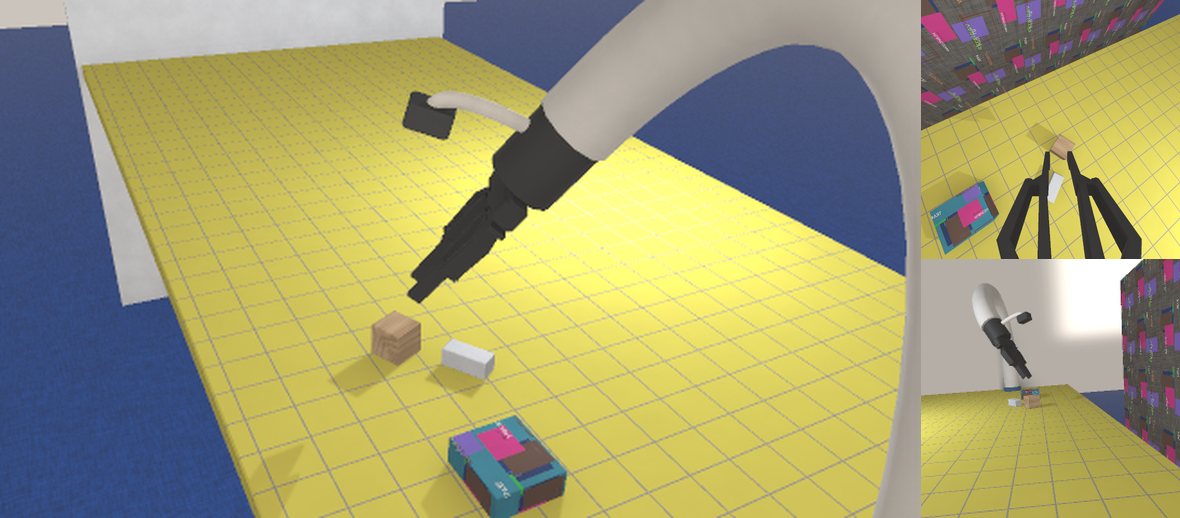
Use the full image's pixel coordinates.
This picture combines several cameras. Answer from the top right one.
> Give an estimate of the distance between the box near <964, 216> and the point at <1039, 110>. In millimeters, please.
245 millimeters
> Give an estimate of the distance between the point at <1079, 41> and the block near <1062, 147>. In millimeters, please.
807 millimeters
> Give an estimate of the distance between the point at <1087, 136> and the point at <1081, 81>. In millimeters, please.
156 millimeters
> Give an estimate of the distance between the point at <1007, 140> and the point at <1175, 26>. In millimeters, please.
697 millimeters
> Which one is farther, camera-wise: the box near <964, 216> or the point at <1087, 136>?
the point at <1087, 136>
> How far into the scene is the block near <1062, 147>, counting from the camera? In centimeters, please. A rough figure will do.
23 centimeters
